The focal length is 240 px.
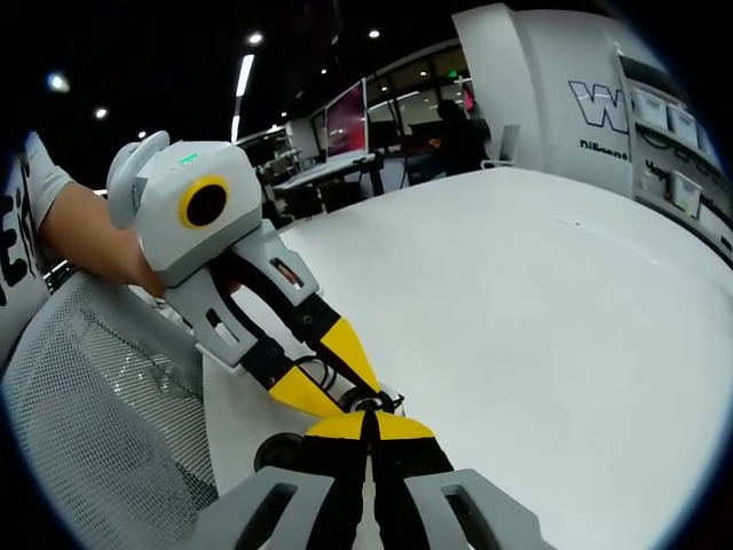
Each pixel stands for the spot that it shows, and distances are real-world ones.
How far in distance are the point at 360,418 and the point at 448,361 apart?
9.5 cm

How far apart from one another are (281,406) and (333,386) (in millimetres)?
45

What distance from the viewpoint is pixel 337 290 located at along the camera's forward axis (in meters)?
0.272

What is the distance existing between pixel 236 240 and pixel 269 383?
0.084 meters

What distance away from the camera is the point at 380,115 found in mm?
2919

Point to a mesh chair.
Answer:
[103, 390]

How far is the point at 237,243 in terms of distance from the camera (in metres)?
0.129

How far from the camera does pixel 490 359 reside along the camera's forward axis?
6.12 inches

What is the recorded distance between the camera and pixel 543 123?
1098mm

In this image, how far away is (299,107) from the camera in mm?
3274

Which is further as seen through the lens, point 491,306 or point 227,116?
point 227,116

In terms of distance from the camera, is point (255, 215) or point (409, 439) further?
point (255, 215)

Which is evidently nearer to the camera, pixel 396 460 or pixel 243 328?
pixel 396 460

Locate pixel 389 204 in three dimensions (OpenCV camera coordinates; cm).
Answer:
(4.5, -19.1, 51.2)

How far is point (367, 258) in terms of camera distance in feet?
1.046

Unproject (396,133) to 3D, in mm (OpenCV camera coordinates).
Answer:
(284, -1631, 2126)

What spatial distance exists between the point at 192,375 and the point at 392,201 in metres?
0.509

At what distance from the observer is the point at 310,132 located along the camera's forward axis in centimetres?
362.9
